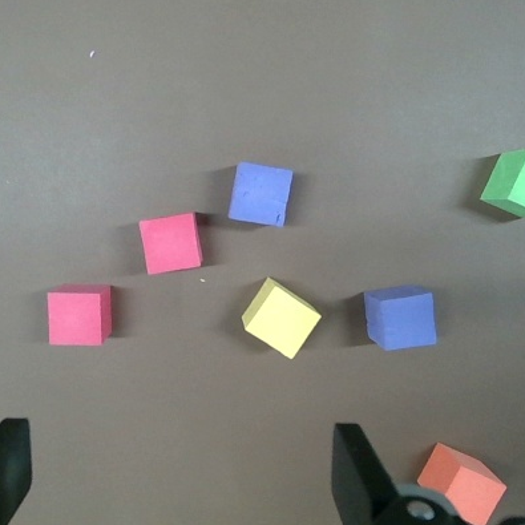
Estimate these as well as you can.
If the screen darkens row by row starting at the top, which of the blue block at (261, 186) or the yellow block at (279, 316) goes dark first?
the blue block
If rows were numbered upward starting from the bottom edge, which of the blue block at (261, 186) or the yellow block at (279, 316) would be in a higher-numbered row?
the blue block
